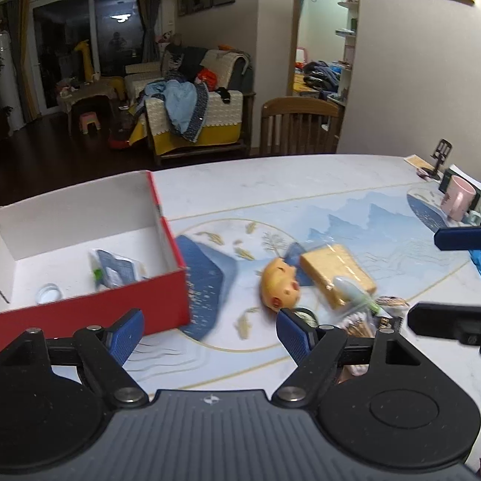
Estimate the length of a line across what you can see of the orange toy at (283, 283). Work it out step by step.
Actual size: about 4.9 cm
Edge pixels: (259, 288), (297, 281)
Size in pixels = sqrt((297 - 259)^2 + (288 - 281)^2) = 39 px
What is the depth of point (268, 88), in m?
1.904
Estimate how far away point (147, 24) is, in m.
3.357
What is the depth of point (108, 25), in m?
3.195
